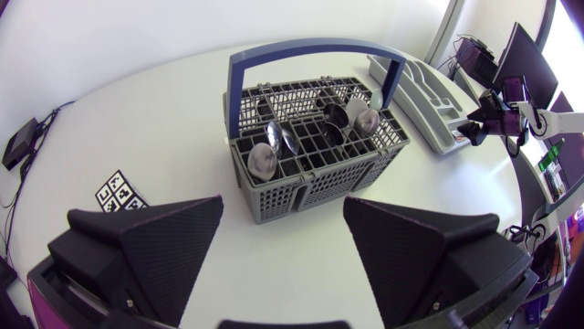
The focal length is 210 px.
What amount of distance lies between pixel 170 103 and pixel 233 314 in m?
0.423

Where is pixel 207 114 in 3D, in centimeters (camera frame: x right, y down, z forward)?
(-15.4, -7.0, 39.6)

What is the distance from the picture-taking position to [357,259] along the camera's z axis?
0.254 metres

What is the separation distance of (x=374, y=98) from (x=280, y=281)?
27.7 centimetres

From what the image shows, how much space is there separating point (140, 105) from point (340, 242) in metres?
0.504

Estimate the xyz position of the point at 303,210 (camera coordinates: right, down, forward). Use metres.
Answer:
(0.029, 0.091, 0.296)

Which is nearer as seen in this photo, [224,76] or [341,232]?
[341,232]

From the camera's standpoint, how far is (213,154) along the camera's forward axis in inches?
13.37

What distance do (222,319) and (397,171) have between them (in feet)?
1.256

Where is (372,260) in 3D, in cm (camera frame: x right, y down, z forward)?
(3.8, 4.8, 7.3)

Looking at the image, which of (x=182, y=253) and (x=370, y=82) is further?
(x=370, y=82)

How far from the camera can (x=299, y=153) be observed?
0.709ft

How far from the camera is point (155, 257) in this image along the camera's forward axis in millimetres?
51

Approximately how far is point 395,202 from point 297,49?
29.8 cm

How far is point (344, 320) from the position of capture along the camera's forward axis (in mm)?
197

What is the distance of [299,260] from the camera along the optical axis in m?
0.250

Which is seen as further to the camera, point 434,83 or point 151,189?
point 434,83

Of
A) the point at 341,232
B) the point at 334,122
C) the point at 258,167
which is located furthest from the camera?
the point at 341,232

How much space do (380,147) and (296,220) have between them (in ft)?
0.507

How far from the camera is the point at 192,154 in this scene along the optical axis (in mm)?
335

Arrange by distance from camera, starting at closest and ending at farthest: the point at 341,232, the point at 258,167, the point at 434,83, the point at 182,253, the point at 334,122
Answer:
the point at 182,253
the point at 258,167
the point at 334,122
the point at 341,232
the point at 434,83

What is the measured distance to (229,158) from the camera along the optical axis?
33.9 cm

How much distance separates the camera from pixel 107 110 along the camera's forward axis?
0.382 meters
